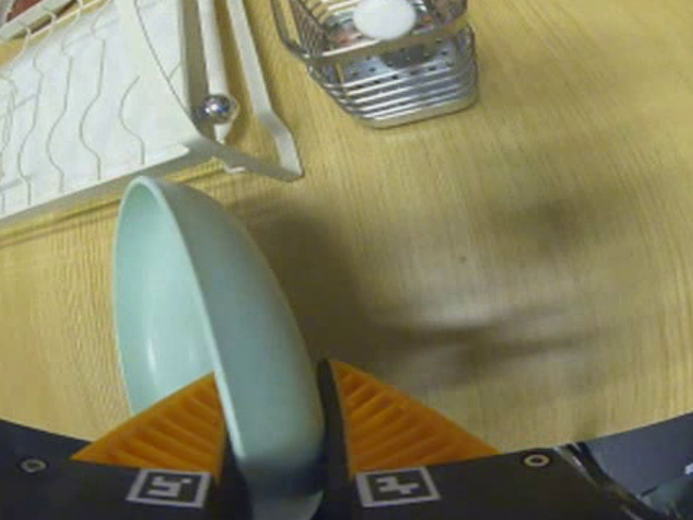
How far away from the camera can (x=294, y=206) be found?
28.8cm

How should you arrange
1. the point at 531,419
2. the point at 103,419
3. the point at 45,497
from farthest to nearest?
the point at 103,419 → the point at 531,419 → the point at 45,497

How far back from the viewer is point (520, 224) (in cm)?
24.8

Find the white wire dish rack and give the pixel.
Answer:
(70, 92)

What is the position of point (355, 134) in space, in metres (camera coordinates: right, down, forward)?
(0.007, -0.086, 0.279)

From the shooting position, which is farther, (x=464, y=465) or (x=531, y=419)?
(x=531, y=419)

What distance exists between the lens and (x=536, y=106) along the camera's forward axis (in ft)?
0.808

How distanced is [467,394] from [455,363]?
0.070 feet

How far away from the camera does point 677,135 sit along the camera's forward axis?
8.63 inches

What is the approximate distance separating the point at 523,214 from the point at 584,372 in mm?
106

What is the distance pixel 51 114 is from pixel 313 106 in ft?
0.836

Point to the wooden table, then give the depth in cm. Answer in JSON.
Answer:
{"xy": [608, 217], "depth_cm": 23.3}

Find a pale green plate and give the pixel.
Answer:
(201, 318)

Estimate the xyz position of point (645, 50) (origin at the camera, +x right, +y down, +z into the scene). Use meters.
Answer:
(0.192, -0.136, 0.223)

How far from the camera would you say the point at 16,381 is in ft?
1.161

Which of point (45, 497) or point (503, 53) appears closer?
point (45, 497)

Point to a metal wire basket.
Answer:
[377, 21]

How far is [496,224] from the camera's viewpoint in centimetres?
25.2

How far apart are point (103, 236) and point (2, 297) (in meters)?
0.159

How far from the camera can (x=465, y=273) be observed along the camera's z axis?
25.5 centimetres

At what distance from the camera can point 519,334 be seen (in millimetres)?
245
